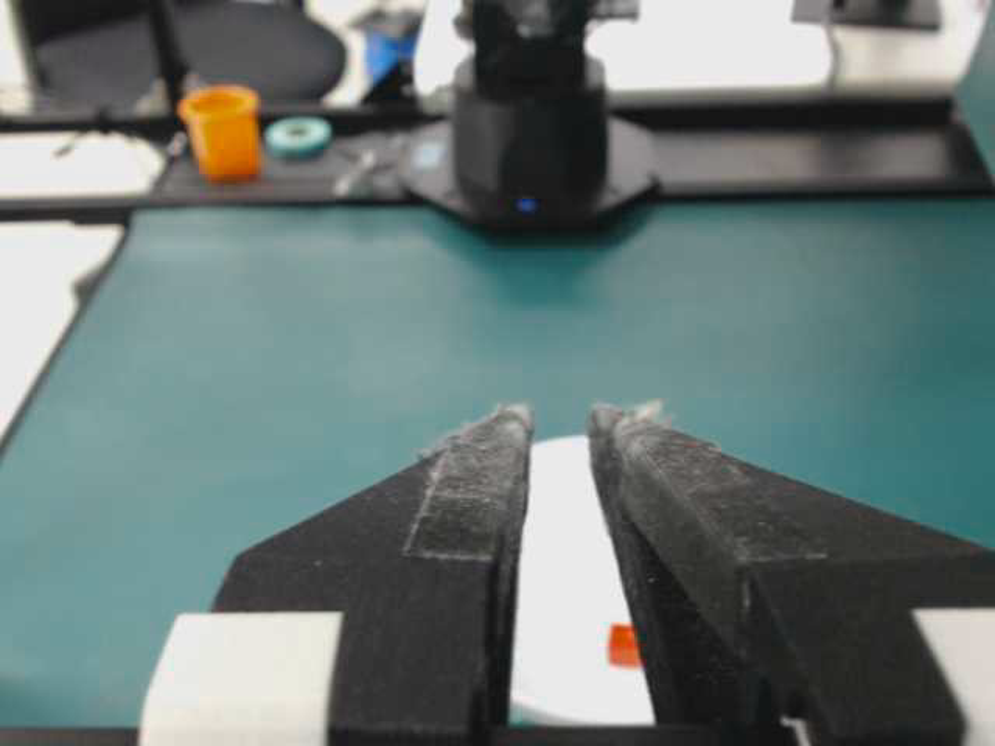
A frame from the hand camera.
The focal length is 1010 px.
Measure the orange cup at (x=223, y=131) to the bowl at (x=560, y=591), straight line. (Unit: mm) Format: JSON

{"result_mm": 503}

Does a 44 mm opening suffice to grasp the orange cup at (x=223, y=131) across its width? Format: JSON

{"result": false}

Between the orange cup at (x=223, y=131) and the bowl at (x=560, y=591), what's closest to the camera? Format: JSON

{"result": "bowl"}

